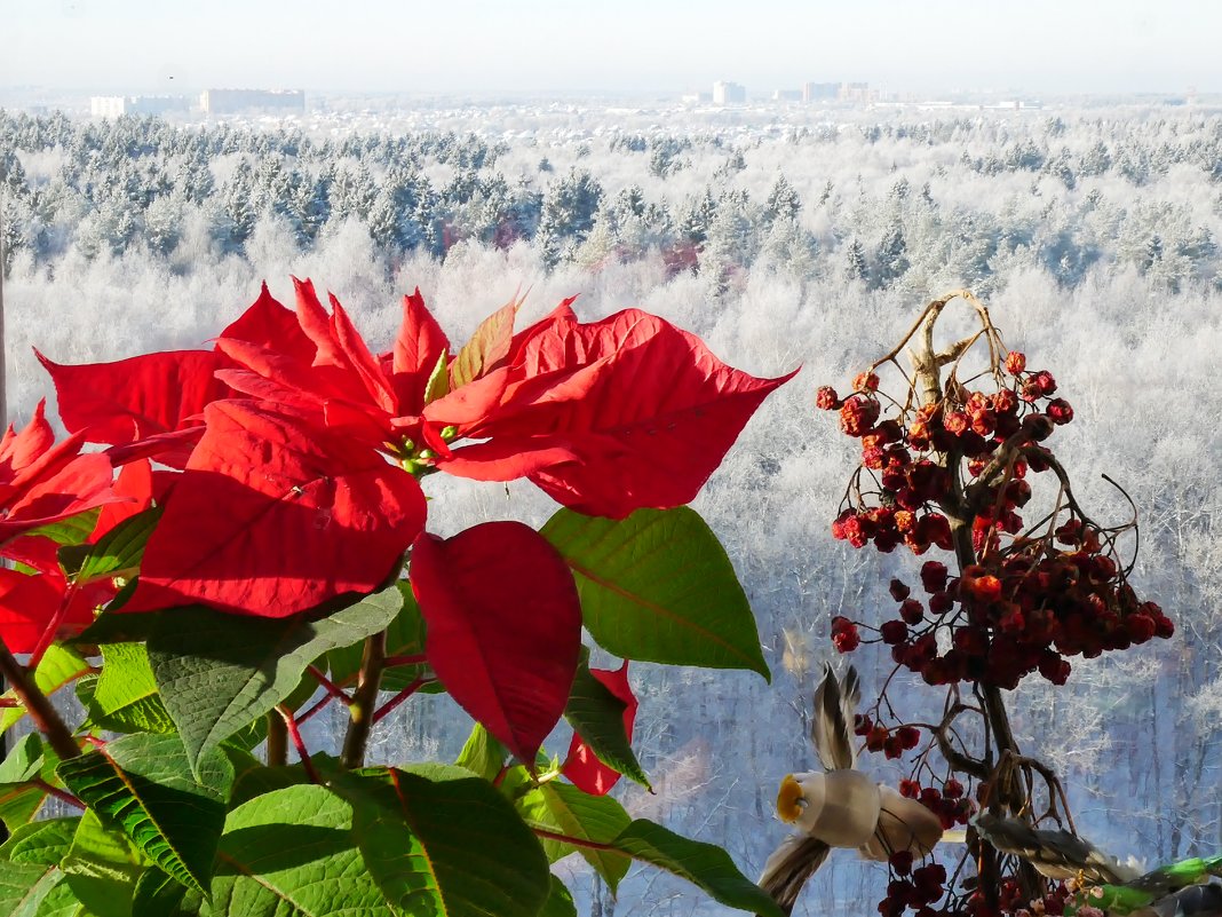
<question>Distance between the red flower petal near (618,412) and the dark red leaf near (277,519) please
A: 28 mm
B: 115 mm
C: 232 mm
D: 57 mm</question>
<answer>B: 115 mm</answer>
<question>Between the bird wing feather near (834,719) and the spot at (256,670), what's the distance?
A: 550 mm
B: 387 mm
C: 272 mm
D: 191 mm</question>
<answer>B: 387 mm</answer>
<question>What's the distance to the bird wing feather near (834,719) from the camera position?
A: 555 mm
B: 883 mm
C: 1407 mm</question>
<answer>B: 883 mm</answer>
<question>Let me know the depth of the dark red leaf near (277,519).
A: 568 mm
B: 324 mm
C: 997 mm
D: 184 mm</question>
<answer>A: 568 mm</answer>
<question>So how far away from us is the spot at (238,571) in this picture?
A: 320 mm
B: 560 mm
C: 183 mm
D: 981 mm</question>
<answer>B: 560 mm</answer>
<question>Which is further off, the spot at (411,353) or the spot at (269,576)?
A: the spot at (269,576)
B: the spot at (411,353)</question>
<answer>B: the spot at (411,353)</answer>
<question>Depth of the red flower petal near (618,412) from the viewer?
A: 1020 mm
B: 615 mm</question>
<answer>B: 615 mm</answer>
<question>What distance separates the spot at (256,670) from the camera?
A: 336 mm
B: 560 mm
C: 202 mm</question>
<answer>B: 560 mm</answer>
